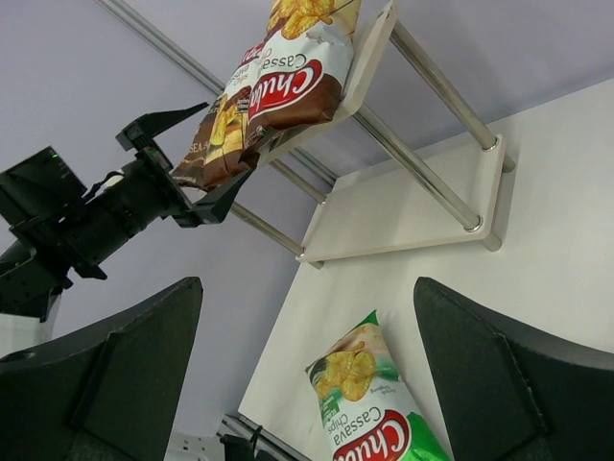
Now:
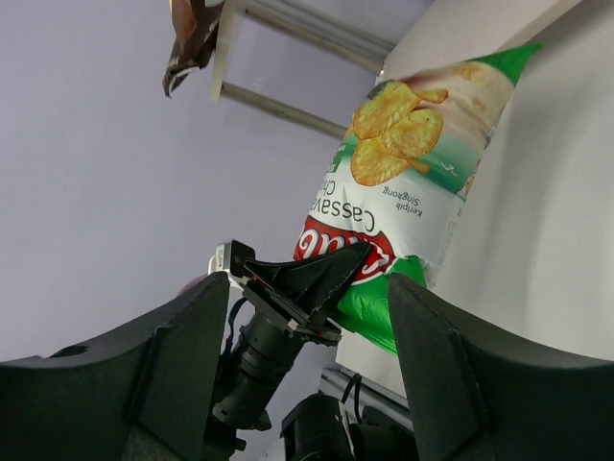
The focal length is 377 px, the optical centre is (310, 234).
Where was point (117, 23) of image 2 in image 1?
[133, 104]
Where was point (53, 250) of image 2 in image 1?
hidden
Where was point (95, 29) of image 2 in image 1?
[114, 104]
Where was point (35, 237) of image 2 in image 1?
hidden
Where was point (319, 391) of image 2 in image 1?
[217, 434]
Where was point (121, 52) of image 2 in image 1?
hidden
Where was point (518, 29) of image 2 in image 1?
[405, 242]
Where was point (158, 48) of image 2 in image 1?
hidden
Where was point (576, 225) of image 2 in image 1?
[409, 361]
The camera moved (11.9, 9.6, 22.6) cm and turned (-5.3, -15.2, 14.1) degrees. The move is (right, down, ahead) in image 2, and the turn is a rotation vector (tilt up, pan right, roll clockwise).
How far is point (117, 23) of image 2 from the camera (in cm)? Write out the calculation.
Same point in image 1: (133, 104)
Lens distortion: small
Without the rotation = (133, 104) rotated by (5.3, 15.2, -14.1) degrees = (212, 111)
Disparity in x = 212 - 117 = 95 px
Pixels from centre = 212 - 310 = -98 px
Depth = (focal length × move right - pixels from centre × move ahead) / disparity = (377 × 11.9 - (-98) × 22.6) / 95 = (4486.3 - (-2214.8)) / 95 = 6701.1 / 95 = 70.5 cm
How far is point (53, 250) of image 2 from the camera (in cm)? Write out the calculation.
Same point in image 1: hidden, so can't triangulate
Depth ≈ 64.2 cm
